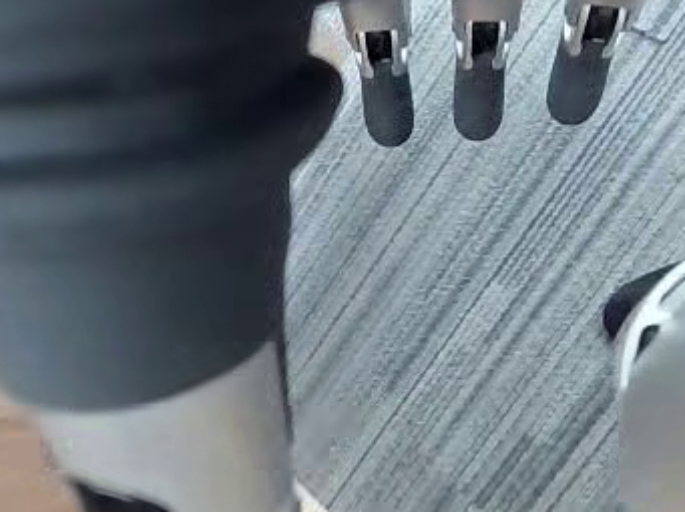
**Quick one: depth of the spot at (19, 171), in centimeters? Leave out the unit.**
4.9

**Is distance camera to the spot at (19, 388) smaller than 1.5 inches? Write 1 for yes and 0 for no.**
0

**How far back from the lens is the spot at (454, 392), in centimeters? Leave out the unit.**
59.9

